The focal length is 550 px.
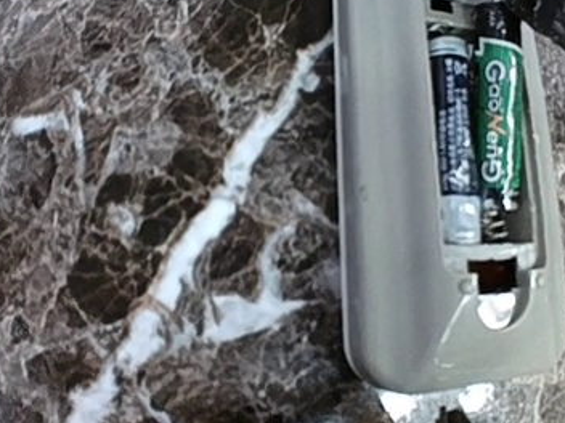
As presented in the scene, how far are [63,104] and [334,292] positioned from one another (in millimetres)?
66

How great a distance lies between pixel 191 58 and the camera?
0.111 m

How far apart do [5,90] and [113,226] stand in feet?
0.116

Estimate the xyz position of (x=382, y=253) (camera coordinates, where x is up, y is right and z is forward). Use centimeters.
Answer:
(-0.8, 1.8, 9.6)

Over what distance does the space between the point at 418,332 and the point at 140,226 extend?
54 millimetres

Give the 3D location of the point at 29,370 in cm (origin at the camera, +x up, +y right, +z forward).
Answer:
(-3.0, -4.7, 9.4)

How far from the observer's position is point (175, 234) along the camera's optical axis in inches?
4.12

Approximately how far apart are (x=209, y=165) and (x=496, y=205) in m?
0.057

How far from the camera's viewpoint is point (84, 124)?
10.3 cm

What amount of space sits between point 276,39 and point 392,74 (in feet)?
0.096

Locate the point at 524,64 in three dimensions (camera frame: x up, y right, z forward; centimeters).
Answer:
(3.2, 5.3, 11.0)

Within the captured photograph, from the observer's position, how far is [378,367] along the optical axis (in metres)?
0.094

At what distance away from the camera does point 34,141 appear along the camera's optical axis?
3.94 inches

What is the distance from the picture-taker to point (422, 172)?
9.8 centimetres

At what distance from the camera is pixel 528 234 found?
101 millimetres

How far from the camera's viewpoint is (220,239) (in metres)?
0.107

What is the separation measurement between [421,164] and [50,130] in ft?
0.234

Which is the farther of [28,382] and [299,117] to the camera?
[299,117]

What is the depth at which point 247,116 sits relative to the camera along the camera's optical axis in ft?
0.367
